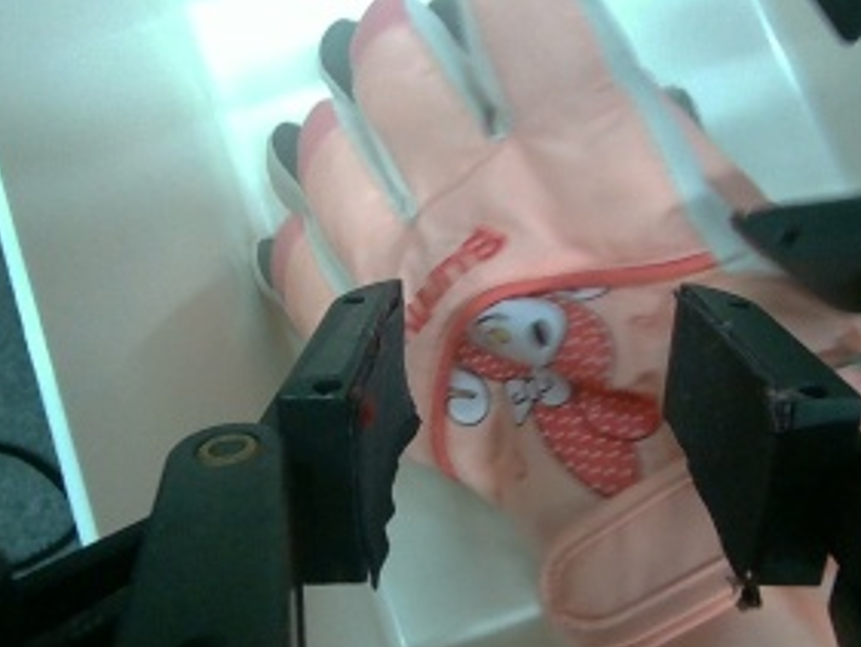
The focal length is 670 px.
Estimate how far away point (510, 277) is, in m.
0.104
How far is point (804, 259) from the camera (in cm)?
10.9
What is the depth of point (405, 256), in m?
0.122
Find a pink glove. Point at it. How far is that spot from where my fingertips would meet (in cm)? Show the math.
Where the fingertips would meet: pixel (538, 354), depth ≈ 11.2 cm
Pink glove: pixel (504, 176), depth ≈ 11.0 cm
Ahead = object depth − fingertip depth = 11.0 − 11.2 = -0.2 cm
Right of the fingertips ≈ -0.6 cm
Down from the fingertips ≈ -3.0 cm
Distance = √(ahead² + right² + down²) = √((-0.2)² + (-0.6)² + (-3.0)²) = 3.1 cm
